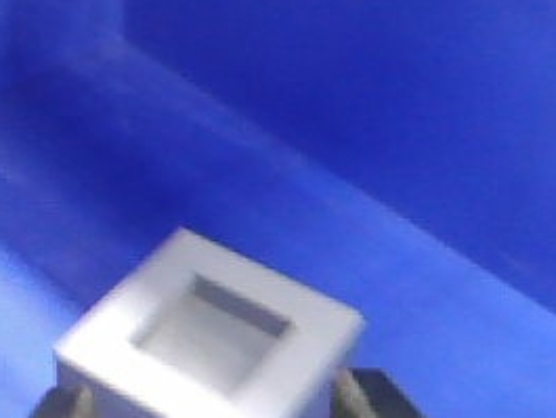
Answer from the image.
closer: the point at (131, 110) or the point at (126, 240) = the point at (126, 240)
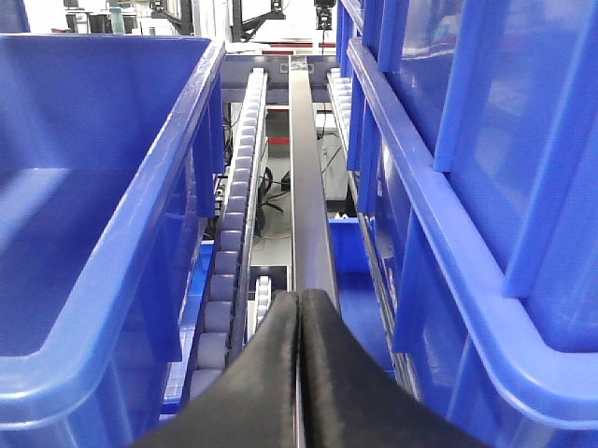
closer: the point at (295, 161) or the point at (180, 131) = the point at (180, 131)
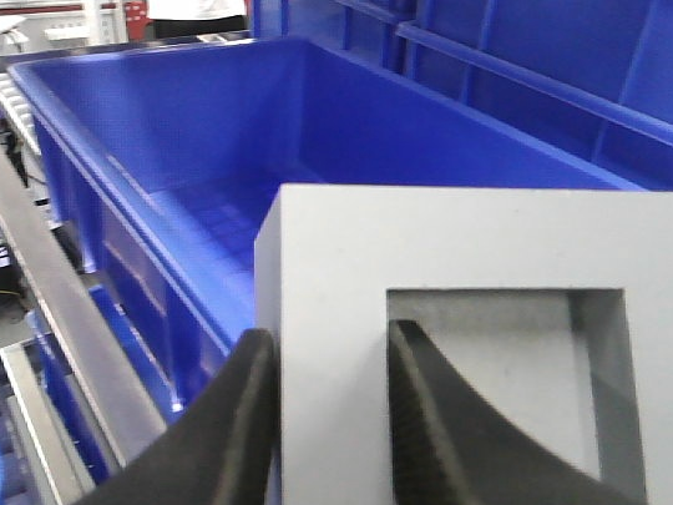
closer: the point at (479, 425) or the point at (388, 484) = the point at (479, 425)
